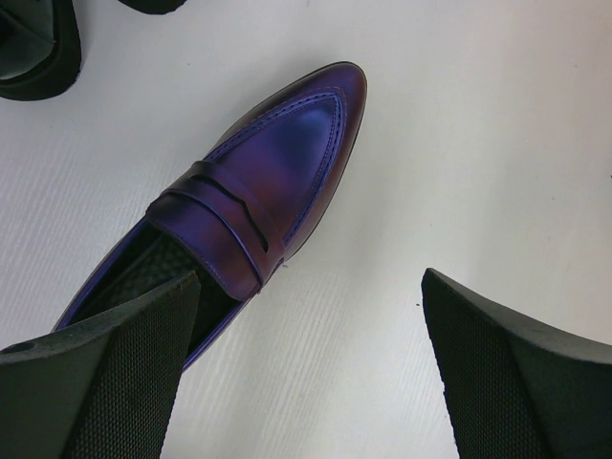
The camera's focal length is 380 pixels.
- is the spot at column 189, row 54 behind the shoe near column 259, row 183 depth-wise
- yes
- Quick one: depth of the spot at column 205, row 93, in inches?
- I'd say 11.5 in.
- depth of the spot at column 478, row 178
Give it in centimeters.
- Around 35.3 cm.
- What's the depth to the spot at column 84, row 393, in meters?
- Estimated at 0.075 m.
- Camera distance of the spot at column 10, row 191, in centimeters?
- Approximately 26.3 cm.
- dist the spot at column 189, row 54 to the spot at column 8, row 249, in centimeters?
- ~19.4 cm
